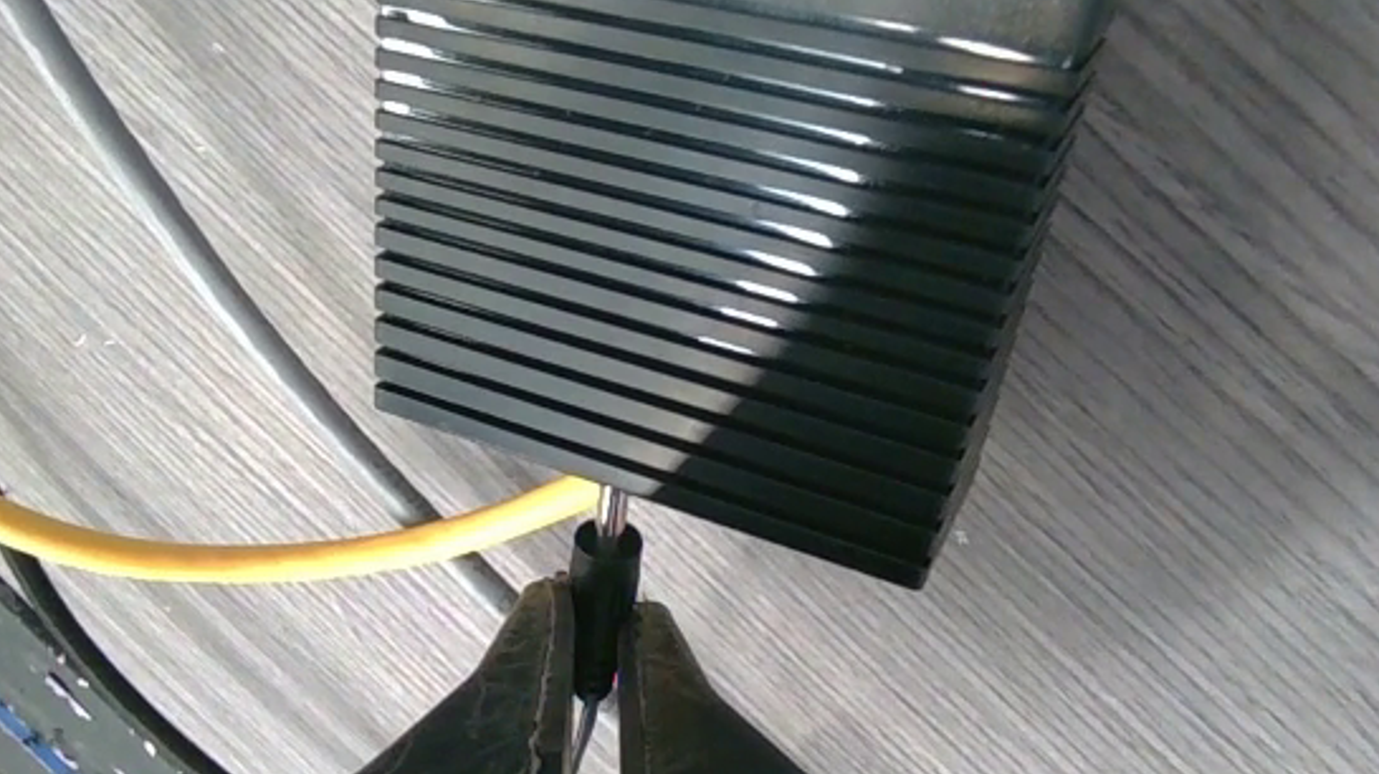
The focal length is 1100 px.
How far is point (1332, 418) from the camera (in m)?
0.12
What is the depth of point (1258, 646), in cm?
13.5
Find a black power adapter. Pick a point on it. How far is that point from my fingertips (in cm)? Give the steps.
Where the fingertips would meet: at (601, 613), depth ~ 14.9 cm
Black power adapter: at (732, 79), depth ~ 9.4 cm
Forward = object depth - fingertip depth = 9.4 - 14.9 = -5.5 cm
Right of the fingertips ~ 1.2 cm
Down from the fingertips ~ -5.2 cm
Straight-line distance = sqrt(forward**2 + right**2 + down**2) = sqrt((-5.5)**2 + 1.2**2 + (-5.2)**2) = 7.7 cm
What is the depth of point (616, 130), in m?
0.10
